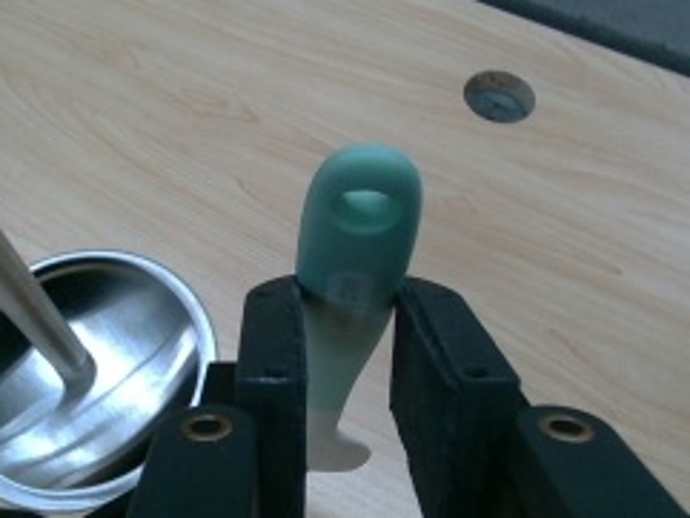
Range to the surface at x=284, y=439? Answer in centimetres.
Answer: 7.6 cm
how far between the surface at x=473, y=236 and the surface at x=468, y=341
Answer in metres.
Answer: 0.307 m
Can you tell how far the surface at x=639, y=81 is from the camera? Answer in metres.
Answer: 0.462 m
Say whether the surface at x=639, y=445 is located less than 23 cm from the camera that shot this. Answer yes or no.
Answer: no
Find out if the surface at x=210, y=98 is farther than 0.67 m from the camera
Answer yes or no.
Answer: no
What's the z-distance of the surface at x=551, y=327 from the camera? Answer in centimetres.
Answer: 35.8 cm
